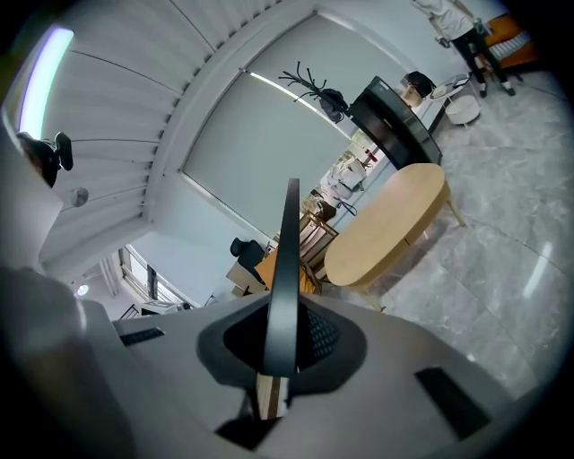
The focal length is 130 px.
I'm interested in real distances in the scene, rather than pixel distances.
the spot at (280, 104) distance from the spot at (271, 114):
0.17 m
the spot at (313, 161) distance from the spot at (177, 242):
2.52 m
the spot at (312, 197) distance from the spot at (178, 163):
2.07 m
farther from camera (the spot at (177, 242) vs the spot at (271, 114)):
The spot at (177, 242)
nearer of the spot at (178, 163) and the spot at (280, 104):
The spot at (280, 104)
